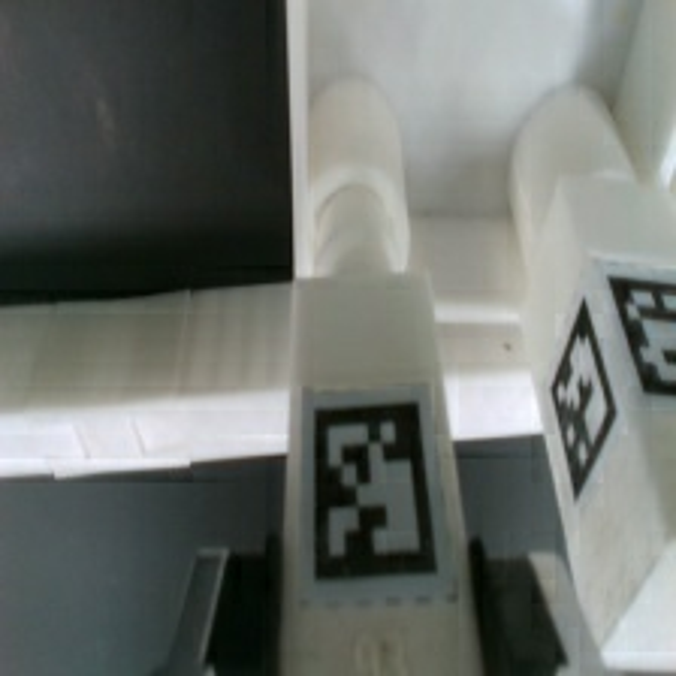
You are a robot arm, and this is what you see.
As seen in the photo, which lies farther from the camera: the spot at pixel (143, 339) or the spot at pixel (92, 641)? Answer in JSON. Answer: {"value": "spot at pixel (92, 641)"}
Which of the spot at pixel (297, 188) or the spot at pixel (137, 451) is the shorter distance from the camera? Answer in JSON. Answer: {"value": "spot at pixel (297, 188)"}
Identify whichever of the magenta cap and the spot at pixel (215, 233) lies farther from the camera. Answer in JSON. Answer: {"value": null}
